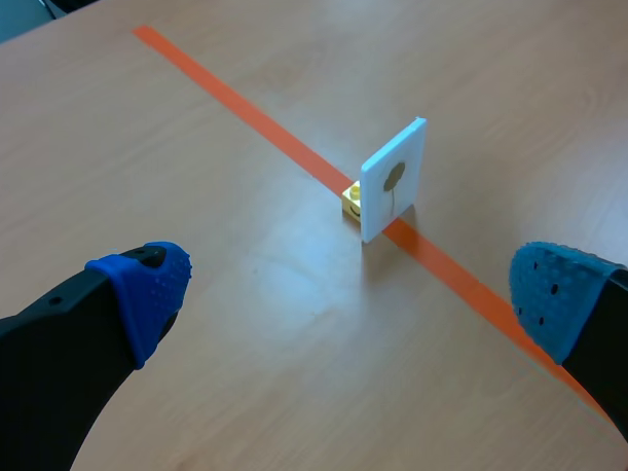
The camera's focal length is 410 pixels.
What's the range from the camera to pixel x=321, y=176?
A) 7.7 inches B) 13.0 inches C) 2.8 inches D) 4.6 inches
B) 13.0 inches
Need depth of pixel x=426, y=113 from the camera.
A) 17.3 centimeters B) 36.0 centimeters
B) 36.0 centimeters
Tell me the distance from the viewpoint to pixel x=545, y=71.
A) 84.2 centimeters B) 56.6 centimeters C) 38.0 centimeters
C) 38.0 centimeters
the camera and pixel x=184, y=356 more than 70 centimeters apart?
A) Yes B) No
B) No
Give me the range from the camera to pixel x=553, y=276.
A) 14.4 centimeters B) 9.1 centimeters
B) 9.1 centimeters
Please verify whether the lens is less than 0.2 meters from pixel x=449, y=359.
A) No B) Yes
A) No
